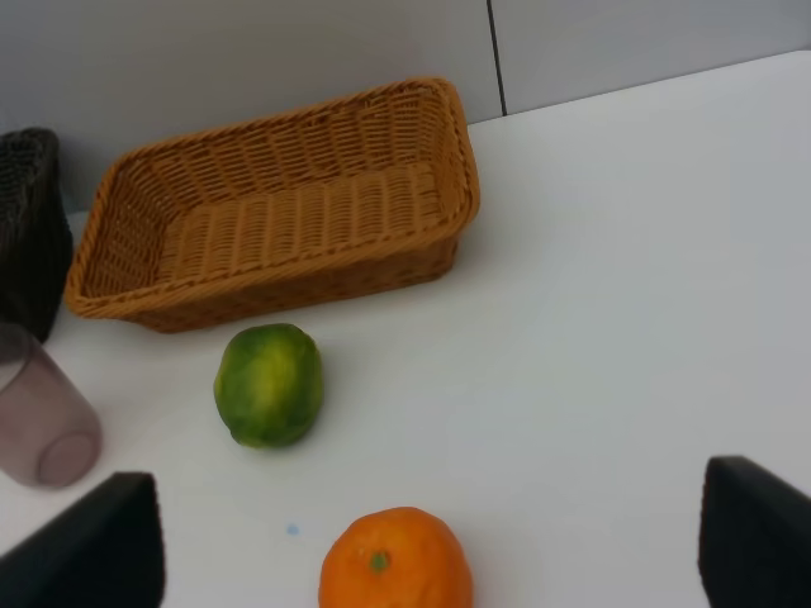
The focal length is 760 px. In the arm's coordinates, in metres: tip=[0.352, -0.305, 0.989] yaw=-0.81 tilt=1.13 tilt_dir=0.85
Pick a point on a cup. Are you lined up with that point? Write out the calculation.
Cup: pixel (44, 426)
Spot straight below the gripper: below the picture
Gap right in the picture ≈ -0.237 m
Gap up in the picture ≈ 0.170 m
Picture right, in the arm's axes = (cos(yaw), sin(yaw)) = (cos(-0.81), sin(-0.81)) = (0.689, -0.724)
Picture up, in the arm's axes = (-sin(yaw), cos(yaw)) = (0.724, 0.689)
Move = gap right × picture right + gap up × picture up = -0.237 × (0.689, -0.724) + 0.170 × (0.724, 0.689) = (-0.040, 0.289) m
Goal = tip + move = (0.352, -0.305) + (-0.040, 0.289) = (0.312, -0.016) m
Distance to move = √((-0.040)² + 0.289²) = 0.292 m
Lined up (within 0.02 m)? 0.292 ≥ 0.02, so no
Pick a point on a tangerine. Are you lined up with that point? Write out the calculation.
Tangerine: pixel (392, 563)
Spot straight below the gripper: below the picture
Gap right in the picture ≈ -0.046 m
Gap up in the picture ≈ 0.072 m
Picture right, in the arm's axes = (cos(yaw), sin(yaw)) = (cos(-0.81), sin(-0.81)) = (0.689, -0.724)
Picture up, in the arm's axes = (-sin(yaw), cos(yaw)) = (0.724, 0.689)
Move = gap right × picture right + gap up × picture up = -0.046 × (0.689, -0.724) + 0.072 × (0.724, 0.689) = (0.020, 0.083) m
Goal = tip + move = (0.352, -0.305) + (0.020, 0.083) = (0.372, -0.222) m
Distance to move = √(0.020² + 0.083²) = 0.085 m
Lined up (within 0.02 m)? 0.085 ≥ 0.02, so no
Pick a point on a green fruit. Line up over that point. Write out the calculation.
Green fruit: pixel (268, 385)
Spot straight below the gripper: below the picture
Gap right in the picture ≈ -0.116 m
Gap up in the picture ≈ 0.182 m
Picture right, in the arm's axes = (cos(yaw), sin(yaw)) = (cos(-0.81), sin(-0.81)) = (0.689, -0.724)
Picture up, in the arm's axes = (-sin(yaw), cos(yaw)) = (0.724, 0.689)
Move = gap right × picture right + gap up × picture up = -0.116 × (0.689, -0.724) + 0.182 × (0.724, 0.689) = (0.052, 0.209) m
Goal = tip + move = (0.352, -0.305) + (0.052, 0.209) = (0.404, -0.096) m
Distance to move = √(0.052² + 0.209²) = 0.215 m
Lined up before the move (within 0.02 m)? 0.215 ≥ 0.02, so no
